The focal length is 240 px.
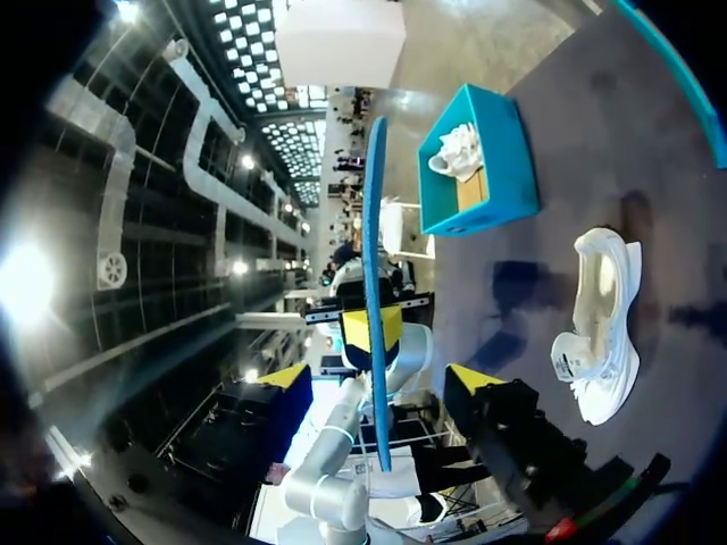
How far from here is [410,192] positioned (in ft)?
12.056

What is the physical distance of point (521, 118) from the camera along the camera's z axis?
385mm

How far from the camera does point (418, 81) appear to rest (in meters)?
2.826

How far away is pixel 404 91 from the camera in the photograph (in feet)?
11.548

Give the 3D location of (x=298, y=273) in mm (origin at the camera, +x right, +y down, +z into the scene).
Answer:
(-2732, -206, 7731)

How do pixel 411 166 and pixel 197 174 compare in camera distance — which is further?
pixel 197 174

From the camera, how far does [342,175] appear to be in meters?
7.153

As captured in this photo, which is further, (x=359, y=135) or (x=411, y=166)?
(x=359, y=135)

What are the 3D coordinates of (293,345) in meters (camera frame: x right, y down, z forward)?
(-2.769, 2.151, 7.173)

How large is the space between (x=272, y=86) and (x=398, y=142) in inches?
174.38

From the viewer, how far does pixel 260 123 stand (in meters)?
5.977

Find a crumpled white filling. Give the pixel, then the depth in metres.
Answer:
(459, 153), 0.536 metres

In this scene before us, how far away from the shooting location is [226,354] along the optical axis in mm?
5645

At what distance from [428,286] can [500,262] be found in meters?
2.575

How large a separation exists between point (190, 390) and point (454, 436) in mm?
5662

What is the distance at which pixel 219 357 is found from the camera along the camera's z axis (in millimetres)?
5342

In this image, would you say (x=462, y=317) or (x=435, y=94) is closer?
(x=462, y=317)

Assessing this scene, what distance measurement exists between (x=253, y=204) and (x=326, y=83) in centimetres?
447.3
